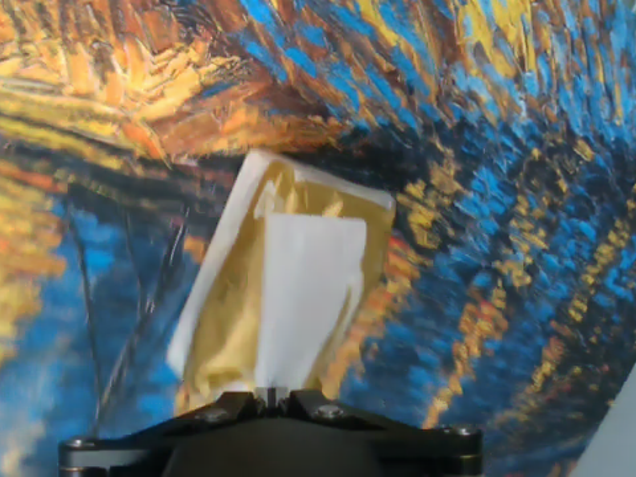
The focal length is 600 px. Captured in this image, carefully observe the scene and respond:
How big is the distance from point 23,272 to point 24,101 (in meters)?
0.10

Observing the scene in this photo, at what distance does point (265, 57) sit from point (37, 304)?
0.652 feet

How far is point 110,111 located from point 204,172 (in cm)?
7.0

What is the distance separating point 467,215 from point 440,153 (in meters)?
0.08

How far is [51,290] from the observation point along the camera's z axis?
1.150ft

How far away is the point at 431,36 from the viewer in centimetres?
39.7

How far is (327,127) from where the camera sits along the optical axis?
393 millimetres

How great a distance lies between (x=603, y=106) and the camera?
1.745 feet

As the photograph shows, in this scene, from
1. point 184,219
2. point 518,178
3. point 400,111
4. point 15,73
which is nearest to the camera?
point 15,73

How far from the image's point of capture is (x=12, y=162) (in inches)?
11.83

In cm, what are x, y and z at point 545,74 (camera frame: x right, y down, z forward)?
(17.4, -12.6, 47.3)

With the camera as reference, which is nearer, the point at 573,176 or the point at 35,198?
the point at 35,198

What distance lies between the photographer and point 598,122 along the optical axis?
541 mm

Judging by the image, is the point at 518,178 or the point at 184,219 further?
the point at 518,178

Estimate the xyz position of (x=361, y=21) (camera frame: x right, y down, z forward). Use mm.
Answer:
(26, -131, 363)

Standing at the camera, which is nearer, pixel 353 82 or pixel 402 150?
pixel 353 82

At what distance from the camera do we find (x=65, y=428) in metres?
0.41

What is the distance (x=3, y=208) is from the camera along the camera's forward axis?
1.020 ft

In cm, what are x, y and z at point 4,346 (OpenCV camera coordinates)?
(-19.0, 6.5, 35.5)

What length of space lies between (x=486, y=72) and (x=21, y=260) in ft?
1.10

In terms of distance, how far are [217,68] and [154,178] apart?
74 mm

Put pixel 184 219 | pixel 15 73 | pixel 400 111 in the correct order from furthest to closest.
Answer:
pixel 400 111, pixel 184 219, pixel 15 73

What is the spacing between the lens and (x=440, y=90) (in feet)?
1.40
